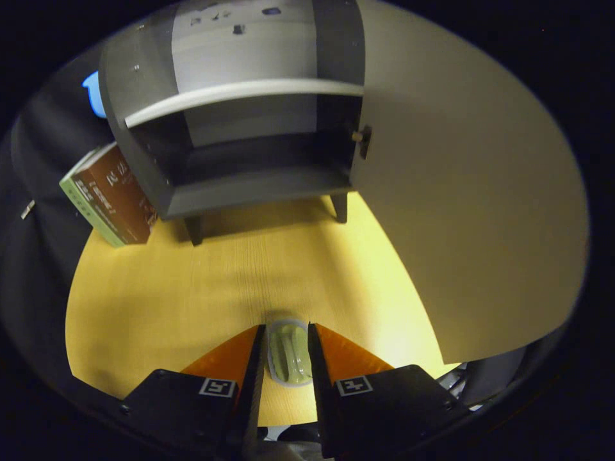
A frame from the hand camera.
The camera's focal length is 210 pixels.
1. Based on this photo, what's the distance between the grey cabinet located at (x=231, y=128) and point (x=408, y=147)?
approx 49.2 centimeters
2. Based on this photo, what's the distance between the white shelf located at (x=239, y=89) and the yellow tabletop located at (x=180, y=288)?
approx 38.2 centimeters
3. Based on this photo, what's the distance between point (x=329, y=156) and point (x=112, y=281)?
approx 58.3 centimeters
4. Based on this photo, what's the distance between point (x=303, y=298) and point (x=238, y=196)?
approx 22.4 centimeters
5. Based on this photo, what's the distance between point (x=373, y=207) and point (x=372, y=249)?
approx 12.2 centimeters
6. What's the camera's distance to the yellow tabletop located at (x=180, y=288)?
Maybe 31.3 centimeters.
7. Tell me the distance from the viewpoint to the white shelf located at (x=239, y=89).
It's roughly 21.0 centimeters from the lens.
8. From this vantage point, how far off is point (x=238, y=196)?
Somewhere near 34.7 centimeters.
